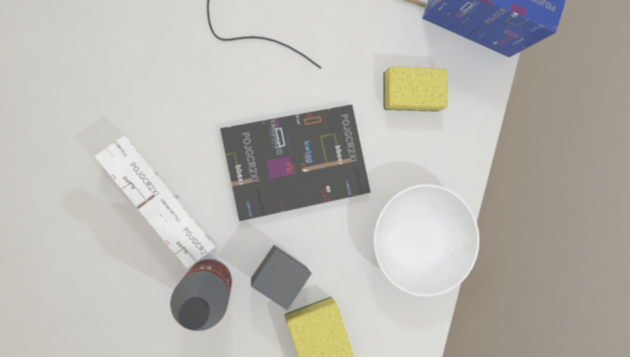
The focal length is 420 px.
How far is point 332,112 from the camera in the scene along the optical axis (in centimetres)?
61.2

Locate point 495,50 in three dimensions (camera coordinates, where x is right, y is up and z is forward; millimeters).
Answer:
(287, 203, 662)

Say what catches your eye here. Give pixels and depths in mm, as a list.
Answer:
- bottle (202, 295): 444 mm
- sponge (415, 88): 612 mm
- cube (280, 277): 543 mm
- bowl (426, 240): 632 mm

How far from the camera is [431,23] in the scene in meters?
0.652

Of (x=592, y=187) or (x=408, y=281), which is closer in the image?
(x=408, y=281)

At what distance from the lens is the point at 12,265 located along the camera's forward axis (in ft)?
1.792

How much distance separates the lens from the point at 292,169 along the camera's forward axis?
59.9 centimetres

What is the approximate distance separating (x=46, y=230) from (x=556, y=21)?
0.741 m

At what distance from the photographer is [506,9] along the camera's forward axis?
1.829 feet

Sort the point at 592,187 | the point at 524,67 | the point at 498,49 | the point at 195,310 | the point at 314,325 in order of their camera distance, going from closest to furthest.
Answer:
the point at 195,310 < the point at 314,325 < the point at 498,49 < the point at 592,187 < the point at 524,67

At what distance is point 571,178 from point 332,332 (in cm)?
63.8

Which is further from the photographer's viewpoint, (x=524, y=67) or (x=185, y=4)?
(x=524, y=67)

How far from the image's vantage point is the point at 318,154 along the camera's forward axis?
60.6 centimetres

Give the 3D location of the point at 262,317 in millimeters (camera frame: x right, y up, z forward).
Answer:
(-74, -197, 594)

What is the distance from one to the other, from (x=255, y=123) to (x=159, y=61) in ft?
0.522

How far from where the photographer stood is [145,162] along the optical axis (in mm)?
541

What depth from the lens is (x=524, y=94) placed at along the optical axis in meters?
1.141

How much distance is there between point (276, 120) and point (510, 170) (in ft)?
2.498
